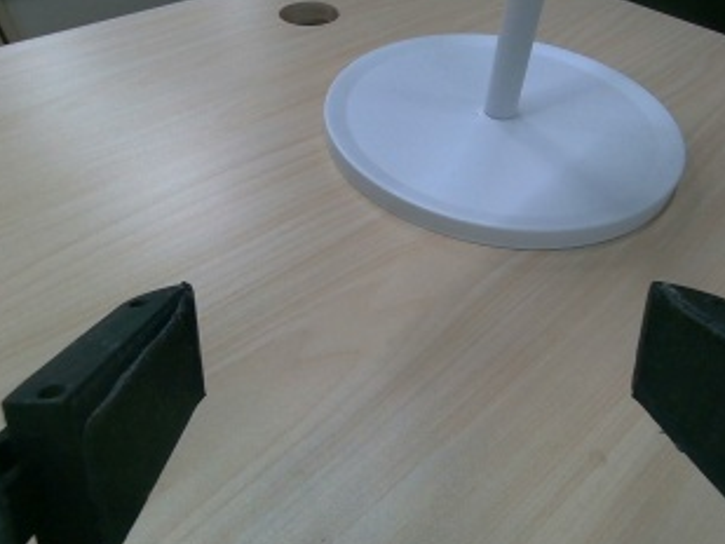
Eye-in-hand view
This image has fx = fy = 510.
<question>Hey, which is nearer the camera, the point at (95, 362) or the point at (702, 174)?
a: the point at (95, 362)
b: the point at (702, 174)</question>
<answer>a</answer>
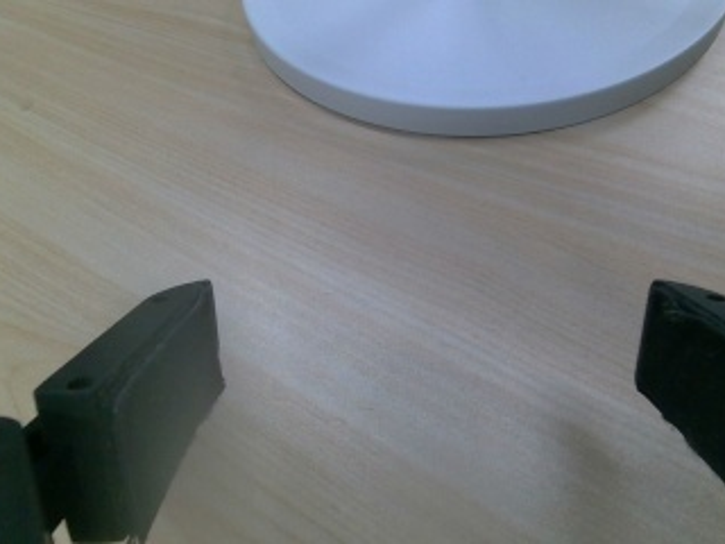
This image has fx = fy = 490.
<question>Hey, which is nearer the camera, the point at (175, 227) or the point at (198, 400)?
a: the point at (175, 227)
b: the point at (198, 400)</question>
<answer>b</answer>
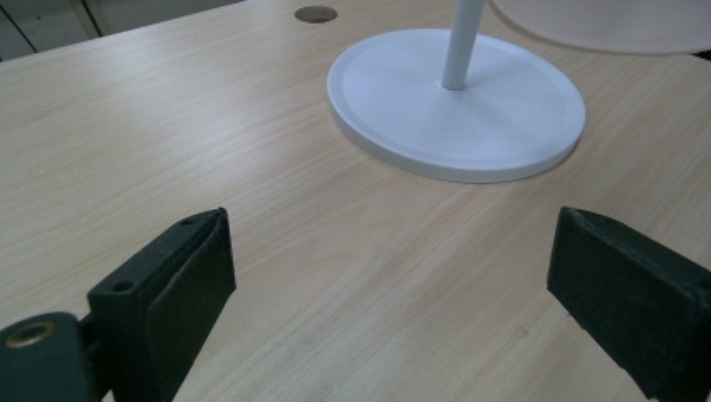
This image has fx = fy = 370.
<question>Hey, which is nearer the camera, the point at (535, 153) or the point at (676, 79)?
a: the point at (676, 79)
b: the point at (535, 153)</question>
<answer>b</answer>
